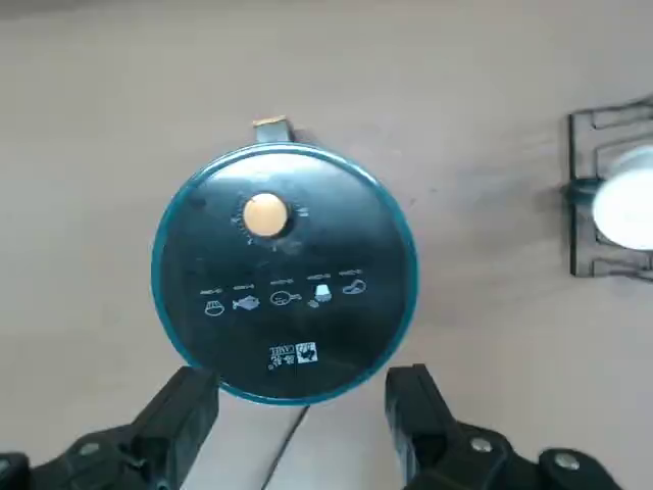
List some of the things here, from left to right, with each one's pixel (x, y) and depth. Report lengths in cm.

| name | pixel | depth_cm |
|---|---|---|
| dark teal air fryer | [283, 268] | 30.4 |
| black metal rack | [597, 136] | 52.8 |
| white cup | [622, 206] | 41.3 |

